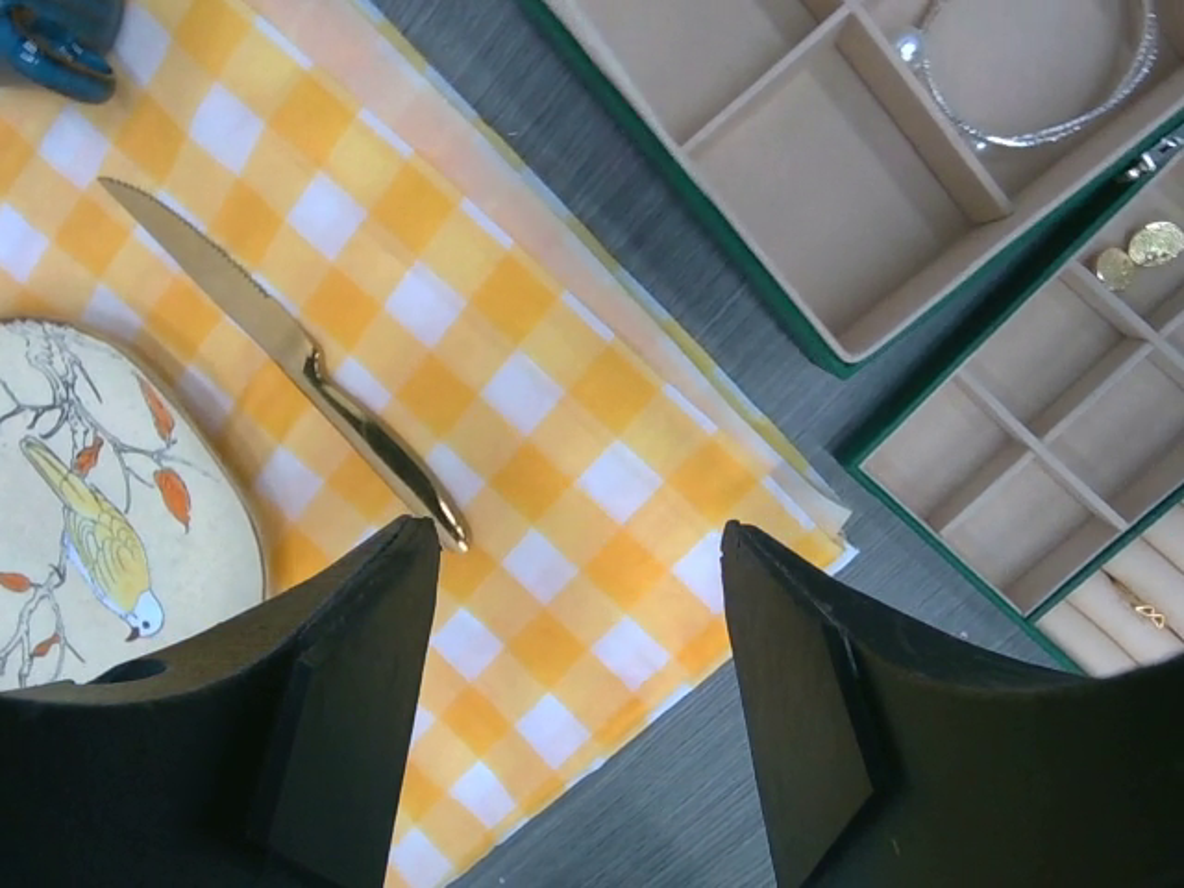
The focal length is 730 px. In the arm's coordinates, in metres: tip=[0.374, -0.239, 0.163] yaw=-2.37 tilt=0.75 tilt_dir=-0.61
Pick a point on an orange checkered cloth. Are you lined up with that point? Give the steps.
Orange checkered cloth: pixel (598, 489)
Spot straight below the gripper: (641, 443)
Error right in the image ≈ -0.017 m
Error up in the image ≈ -0.019 m
Image right, in the arm's axes = (cos(yaw), sin(yaw)) = (cos(-2.37), sin(-2.37)) = (-0.717, -0.697)
Image up, in the arm's axes = (-sin(yaw), cos(yaw)) = (0.697, -0.717)
Move = error right * image right + error up * image up = -0.017 * (-0.717, -0.697) + (-0.019) * (0.697, -0.717) = (-0.001, 0.025) m
Target = tip + move = (0.374, -0.239) + (-0.001, 0.025) = (0.373, -0.214) m
Length of the move = sqrt((-0.001)^2 + 0.025^2) = 0.025 m
Lined up (within 0.02 m)? 0.025 >= 0.02, so no
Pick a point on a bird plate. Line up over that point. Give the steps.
Bird plate: pixel (130, 541)
Spot straight below the gripper: (641, 443)
Error right in the image ≈ -0.229 m
Error up in the image ≈ -0.048 m
Image right, in the arm's axes = (cos(yaw), sin(yaw)) = (cos(-2.37), sin(-2.37)) = (-0.717, -0.697)
Image up, in the arm's axes = (-sin(yaw), cos(yaw)) = (0.697, -0.717)
Move = error right * image right + error up * image up = -0.229 * (-0.717, -0.697) + (-0.048) * (0.697, -0.717) = (0.131, 0.194) m
Target = tip + move = (0.374, -0.239) + (0.131, 0.194) = (0.505, -0.045) m
Length of the move = sqrt(0.131^2 + 0.194^2) = 0.234 m
Lined up before moving (within 0.02 m)? 0.234 >= 0.02, so no
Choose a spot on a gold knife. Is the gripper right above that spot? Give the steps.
Gold knife: pixel (204, 259)
Spot straight below the gripper: (641, 443)
Error right in the image ≈ -0.182 m
Error up in the image ≈ 0.074 m
Image right, in the arm's axes = (cos(yaw), sin(yaw)) = (cos(-2.37), sin(-2.37)) = (-0.717, -0.697)
Image up, in the arm's axes = (-sin(yaw), cos(yaw)) = (0.697, -0.717)
Move = error right * image right + error up * image up = -0.182 * (-0.717, -0.697) + 0.074 * (0.697, -0.717) = (0.182, 0.074) m
Target = tip + move = (0.374, -0.239) + (0.182, 0.074) = (0.556, -0.165) m
Length of the move = sqrt(0.182^2 + 0.074^2) = 0.196 m
Lined up (within 0.02 m)? 0.196 >= 0.02, so no
